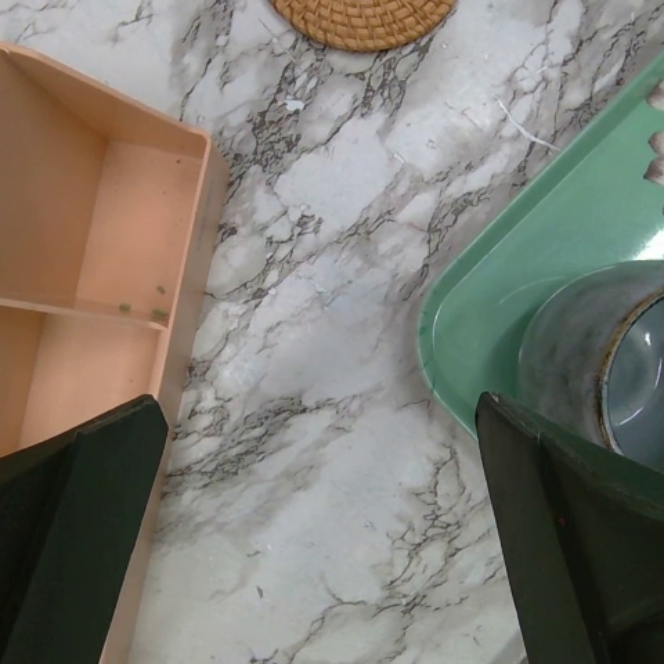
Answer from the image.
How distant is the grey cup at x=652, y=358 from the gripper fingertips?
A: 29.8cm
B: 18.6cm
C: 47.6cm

B

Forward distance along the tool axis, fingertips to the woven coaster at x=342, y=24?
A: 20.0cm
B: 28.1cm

A

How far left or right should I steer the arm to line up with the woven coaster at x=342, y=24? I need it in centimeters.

Right 0.7cm.

